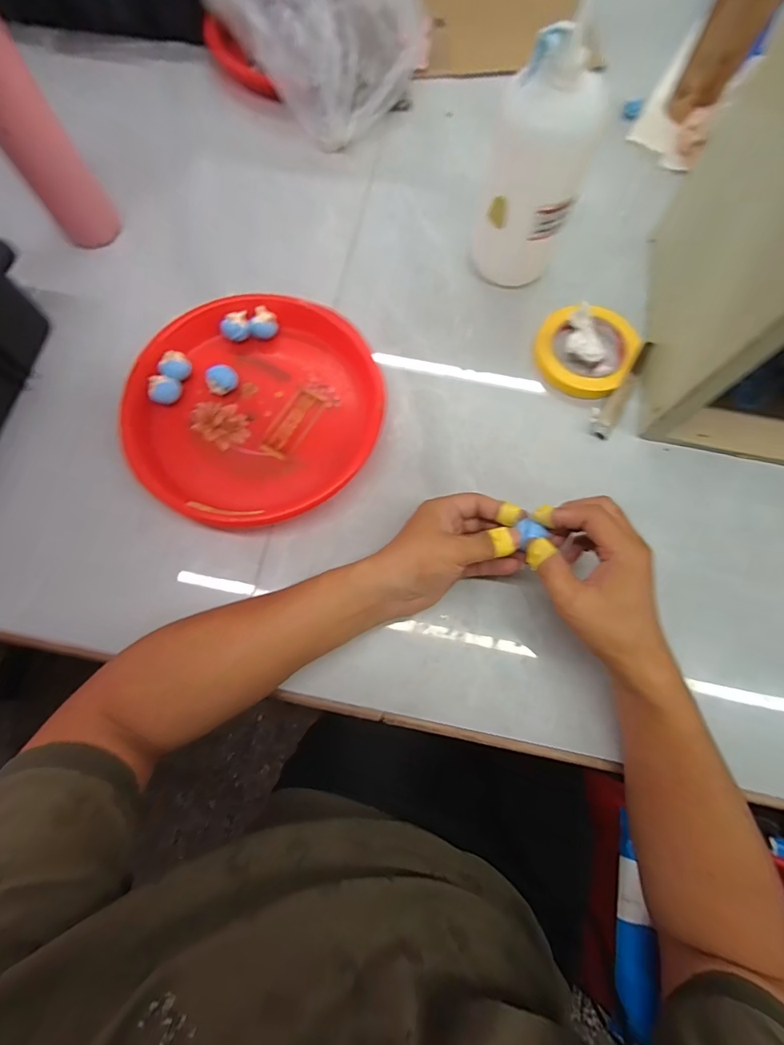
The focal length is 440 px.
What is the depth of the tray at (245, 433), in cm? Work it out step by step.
Edge pixels: (118, 411), (385, 411)
Actual size: about 27.6 cm
Size in pixels = 385 - 118 = 267 px
Depth = focal length * actual size / size in pixels = 440 * 27.6 / 267 = 45.5 cm
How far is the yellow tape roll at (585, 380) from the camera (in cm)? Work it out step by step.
Edge pixels: (532, 345), (642, 345)
Actual size: about 12.0 cm
Size in pixels = 642 - 532 = 110 px
Depth = focal length * actual size / size in pixels = 440 * 12.0 / 110 = 48.0 cm
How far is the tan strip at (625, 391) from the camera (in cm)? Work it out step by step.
Edge pixels: (652, 344), (594, 437)
Actual size: about 11.6 cm
Size in pixels = sqrt((652 - 594)^2 + (437 - 344)^2) = 110 px
Depth = focal length * actual size / size in pixels = 440 * 11.6 / 110 = 46.4 cm
